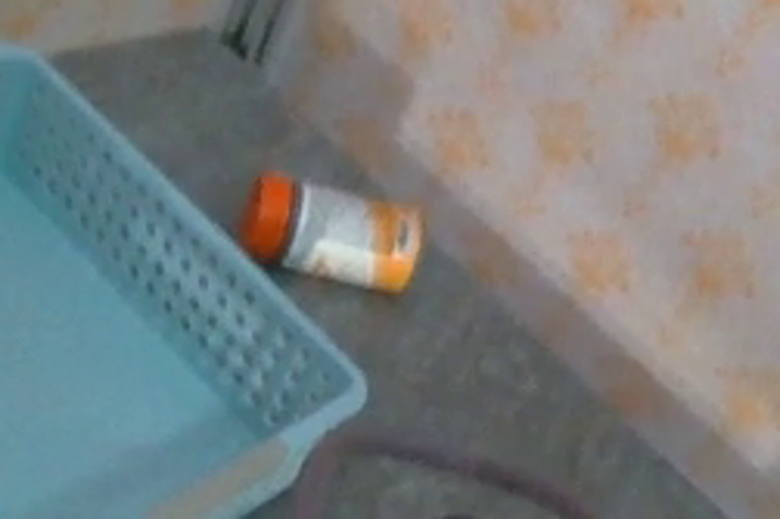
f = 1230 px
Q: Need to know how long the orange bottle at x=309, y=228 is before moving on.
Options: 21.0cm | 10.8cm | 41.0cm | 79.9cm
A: 10.8cm
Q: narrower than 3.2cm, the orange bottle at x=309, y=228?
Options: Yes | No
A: No
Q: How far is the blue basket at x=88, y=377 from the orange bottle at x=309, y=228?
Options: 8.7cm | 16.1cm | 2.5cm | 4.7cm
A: 16.1cm
